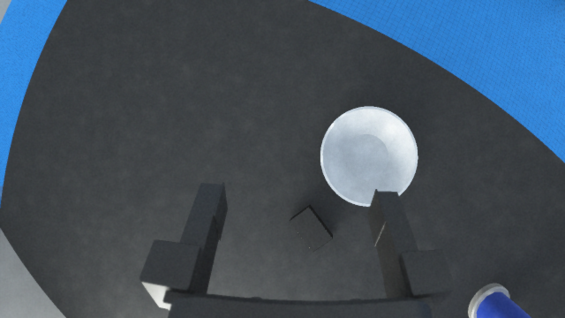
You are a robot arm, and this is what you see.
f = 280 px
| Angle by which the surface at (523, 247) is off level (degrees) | 0 |
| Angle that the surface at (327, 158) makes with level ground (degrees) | 52 |
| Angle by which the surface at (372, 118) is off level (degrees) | 50 |
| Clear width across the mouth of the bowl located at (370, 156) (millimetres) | 138 |
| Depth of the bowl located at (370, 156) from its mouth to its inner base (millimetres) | 40 |
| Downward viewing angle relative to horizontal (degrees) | 80 |
